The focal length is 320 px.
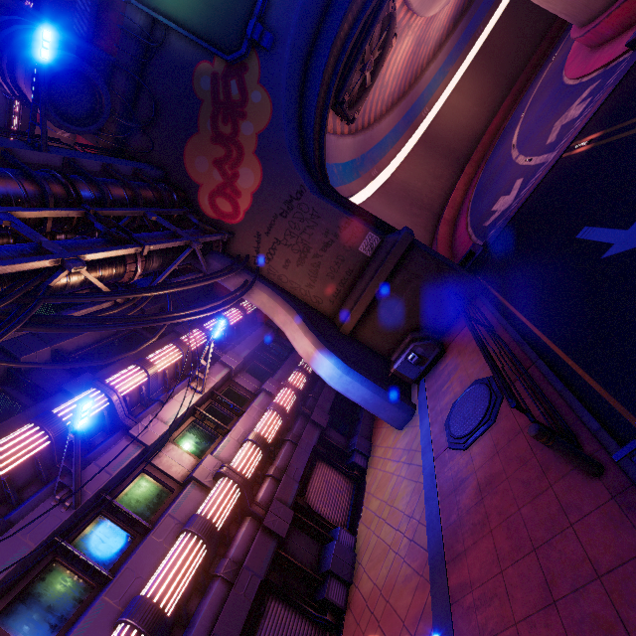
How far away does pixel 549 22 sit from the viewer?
40.6m

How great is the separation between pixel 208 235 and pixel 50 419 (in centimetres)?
853

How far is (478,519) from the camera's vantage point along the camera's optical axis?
6.12 meters

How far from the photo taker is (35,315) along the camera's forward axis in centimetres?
719

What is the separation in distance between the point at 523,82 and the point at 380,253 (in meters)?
44.5

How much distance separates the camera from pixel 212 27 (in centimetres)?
1241

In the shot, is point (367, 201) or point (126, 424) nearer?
point (126, 424)

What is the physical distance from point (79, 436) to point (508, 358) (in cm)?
974

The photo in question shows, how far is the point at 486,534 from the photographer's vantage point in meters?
5.75

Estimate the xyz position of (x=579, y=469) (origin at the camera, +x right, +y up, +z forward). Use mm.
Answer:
(4005, -2318, 4863)

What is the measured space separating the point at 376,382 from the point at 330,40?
15128 mm

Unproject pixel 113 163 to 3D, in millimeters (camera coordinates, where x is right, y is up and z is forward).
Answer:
(-8113, 6139, 12633)

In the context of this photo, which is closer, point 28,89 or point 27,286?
point 27,286

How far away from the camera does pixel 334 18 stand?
13953 mm

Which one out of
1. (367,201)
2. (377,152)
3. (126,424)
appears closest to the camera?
(126,424)

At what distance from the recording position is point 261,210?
48.6ft

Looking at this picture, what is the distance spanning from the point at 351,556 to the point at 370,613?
2138 mm

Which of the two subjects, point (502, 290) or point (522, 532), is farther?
point (502, 290)

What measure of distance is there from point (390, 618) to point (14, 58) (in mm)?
20700

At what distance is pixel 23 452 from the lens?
7.34 metres

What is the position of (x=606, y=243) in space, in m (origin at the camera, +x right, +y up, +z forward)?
(7.04, 1.80, 7.75)

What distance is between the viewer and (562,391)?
606 cm

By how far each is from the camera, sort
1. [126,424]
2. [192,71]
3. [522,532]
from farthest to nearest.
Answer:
[192,71] > [126,424] > [522,532]
